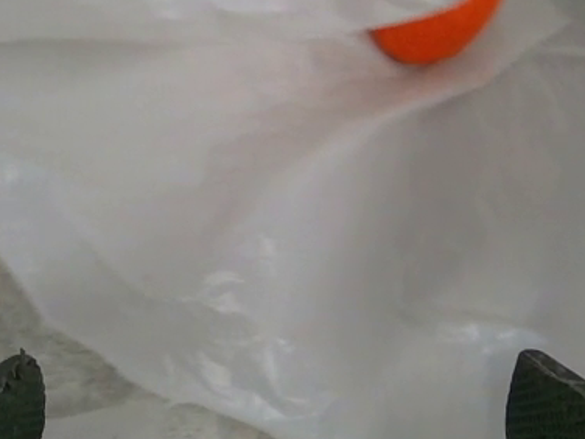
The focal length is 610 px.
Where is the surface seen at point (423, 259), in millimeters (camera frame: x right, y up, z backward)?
(50, -15, -238)

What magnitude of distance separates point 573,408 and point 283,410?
0.122 metres

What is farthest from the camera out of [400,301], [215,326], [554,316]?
[554,316]

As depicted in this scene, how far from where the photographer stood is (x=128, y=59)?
0.213 m

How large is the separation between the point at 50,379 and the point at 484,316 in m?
0.159

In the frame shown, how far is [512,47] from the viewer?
32.8 centimetres

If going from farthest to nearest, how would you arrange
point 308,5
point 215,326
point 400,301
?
point 400,301, point 215,326, point 308,5

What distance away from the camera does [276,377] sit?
19.1 centimetres

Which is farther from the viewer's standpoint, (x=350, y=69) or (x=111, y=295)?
(x=350, y=69)

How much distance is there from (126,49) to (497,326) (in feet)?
0.572

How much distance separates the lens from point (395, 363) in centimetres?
21.4

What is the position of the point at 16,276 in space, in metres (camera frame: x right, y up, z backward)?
(-0.077, -0.016, -0.168)

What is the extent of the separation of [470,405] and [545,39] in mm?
227

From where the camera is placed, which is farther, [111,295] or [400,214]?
[400,214]

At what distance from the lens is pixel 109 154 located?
19.5cm

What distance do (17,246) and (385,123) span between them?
0.154m

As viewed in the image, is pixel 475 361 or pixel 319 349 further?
pixel 475 361

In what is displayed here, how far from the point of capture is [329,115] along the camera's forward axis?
245mm

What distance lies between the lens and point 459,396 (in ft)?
0.726

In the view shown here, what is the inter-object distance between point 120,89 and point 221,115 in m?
0.037

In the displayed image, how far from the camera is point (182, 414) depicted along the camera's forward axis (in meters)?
0.174

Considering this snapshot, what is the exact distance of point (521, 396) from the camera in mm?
93

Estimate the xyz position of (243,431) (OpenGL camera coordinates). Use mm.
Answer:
(-14, -61, -180)
